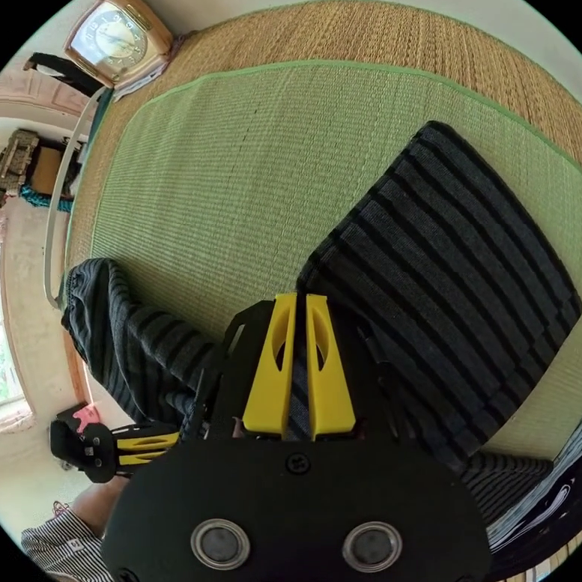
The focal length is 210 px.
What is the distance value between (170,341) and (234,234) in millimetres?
148

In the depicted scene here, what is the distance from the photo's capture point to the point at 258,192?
233 millimetres

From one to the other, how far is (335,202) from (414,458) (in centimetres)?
21.3

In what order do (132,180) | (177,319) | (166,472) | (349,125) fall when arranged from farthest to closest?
(132,180) > (177,319) > (349,125) > (166,472)

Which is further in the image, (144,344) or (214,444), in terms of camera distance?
(144,344)

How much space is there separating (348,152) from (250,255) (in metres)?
0.158

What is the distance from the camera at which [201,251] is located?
0.887 feet

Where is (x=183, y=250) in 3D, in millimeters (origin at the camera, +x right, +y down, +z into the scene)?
(-155, -59, 282)

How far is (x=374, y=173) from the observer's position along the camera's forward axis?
7.36 inches

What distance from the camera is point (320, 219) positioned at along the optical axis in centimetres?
21.1

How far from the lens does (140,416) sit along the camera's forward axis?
31.8 centimetres

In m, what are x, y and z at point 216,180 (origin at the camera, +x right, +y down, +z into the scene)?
(-0.100, -0.148, 0.254)

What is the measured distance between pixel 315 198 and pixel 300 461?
0.722ft

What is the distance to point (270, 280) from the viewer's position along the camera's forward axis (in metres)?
0.236

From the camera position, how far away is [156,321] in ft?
0.766

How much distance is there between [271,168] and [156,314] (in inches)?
8.96

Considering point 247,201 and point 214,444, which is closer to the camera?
point 214,444

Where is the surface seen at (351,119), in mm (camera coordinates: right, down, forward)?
(65, -192, 186)

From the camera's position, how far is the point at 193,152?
0.267 metres

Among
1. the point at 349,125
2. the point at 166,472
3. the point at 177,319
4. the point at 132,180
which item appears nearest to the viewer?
the point at 166,472

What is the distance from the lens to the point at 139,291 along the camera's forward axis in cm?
32.7

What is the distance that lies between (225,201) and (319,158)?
0.127 m

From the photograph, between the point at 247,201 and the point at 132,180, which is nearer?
the point at 247,201
